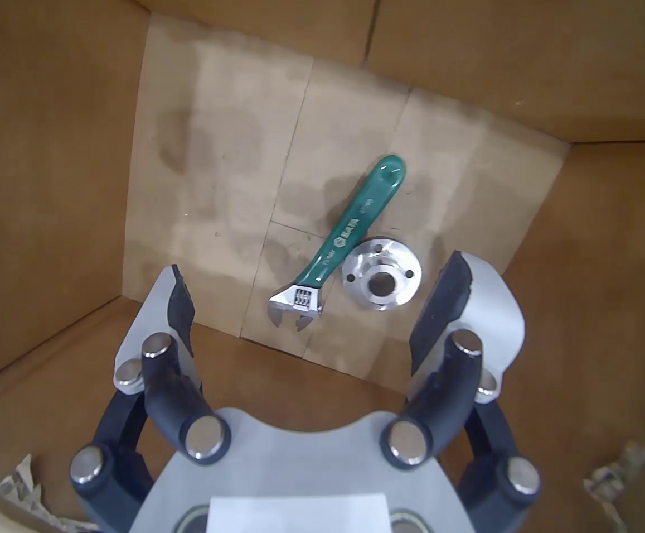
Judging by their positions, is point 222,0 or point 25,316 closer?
point 222,0

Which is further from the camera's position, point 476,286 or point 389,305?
point 389,305

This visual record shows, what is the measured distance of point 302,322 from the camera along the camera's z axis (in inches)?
8.63

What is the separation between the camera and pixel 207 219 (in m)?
0.20

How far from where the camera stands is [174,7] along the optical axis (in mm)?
136

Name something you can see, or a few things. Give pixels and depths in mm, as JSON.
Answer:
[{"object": "green-handled wrench", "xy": [350, 222], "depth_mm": 181}, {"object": "round metal flange", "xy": [379, 282], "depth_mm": 194}]

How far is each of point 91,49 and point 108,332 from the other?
7.46 inches

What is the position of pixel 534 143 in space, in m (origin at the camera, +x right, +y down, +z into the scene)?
(0.134, -0.077, 0.161)

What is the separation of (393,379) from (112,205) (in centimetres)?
26.6

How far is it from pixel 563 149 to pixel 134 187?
299 millimetres

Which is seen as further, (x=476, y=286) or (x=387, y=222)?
(x=387, y=222)

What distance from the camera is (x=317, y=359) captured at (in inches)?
9.32

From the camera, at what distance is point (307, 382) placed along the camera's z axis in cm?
22.2

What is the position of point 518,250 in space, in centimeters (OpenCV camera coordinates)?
(13.6, -1.0, 18.4)

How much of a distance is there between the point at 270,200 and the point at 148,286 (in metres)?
0.14

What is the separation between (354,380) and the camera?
0.779 ft

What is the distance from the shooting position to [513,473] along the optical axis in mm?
65

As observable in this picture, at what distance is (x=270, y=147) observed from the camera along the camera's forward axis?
177 millimetres
